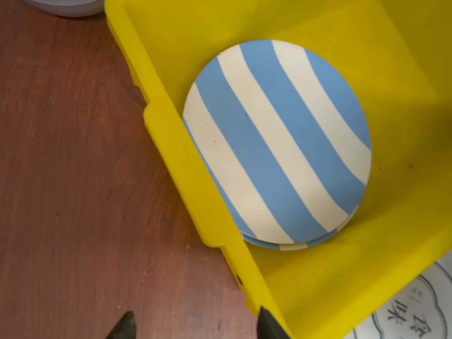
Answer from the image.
The gripper is lined up with the blue-white striped plate at (280, 138) once it moves 0.089 m right and 0.034 m up.
The axial distance from the jaws to the blue-white striped plate at (280, 138) is 0.168 m.
